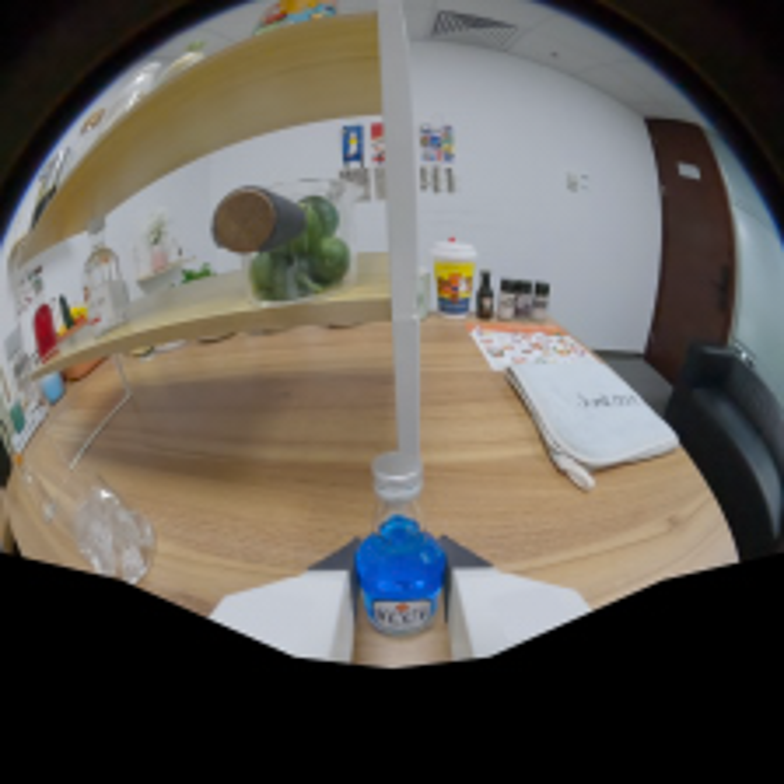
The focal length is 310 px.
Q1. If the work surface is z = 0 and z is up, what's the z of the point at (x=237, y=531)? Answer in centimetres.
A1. About 0.0 centimetres.

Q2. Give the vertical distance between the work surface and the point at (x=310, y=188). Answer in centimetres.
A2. About 21.1 centimetres.

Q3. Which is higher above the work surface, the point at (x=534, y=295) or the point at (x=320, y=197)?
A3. The point at (x=320, y=197).

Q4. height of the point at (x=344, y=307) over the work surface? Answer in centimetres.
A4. About 15.6 centimetres.

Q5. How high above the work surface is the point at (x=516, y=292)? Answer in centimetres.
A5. About 5.9 centimetres.

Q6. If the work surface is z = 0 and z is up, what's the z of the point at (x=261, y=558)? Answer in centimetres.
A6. About 0.0 centimetres.

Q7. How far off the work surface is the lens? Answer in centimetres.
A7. About 19.2 centimetres.

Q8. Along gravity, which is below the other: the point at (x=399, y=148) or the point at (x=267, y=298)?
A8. The point at (x=267, y=298).

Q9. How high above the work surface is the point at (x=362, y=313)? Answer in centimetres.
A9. About 15.3 centimetres.

